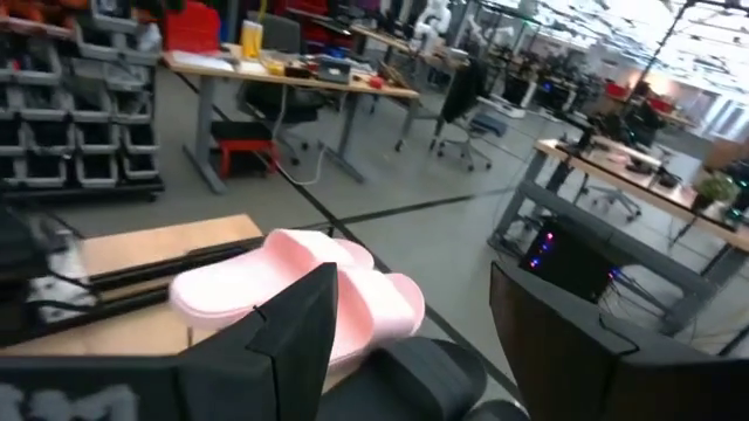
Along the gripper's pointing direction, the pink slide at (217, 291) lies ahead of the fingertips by 23.6 centimeters.
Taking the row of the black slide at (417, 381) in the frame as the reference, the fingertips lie above it.
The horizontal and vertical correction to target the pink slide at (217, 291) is 17.4 centimeters to the left and 15.5 centimeters down.
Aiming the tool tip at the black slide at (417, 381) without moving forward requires 2.5 centimeters to the right and 19.8 centimeters down.
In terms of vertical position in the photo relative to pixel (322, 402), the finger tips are further up.
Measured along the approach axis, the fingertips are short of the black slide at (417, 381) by 16.0 centimeters.
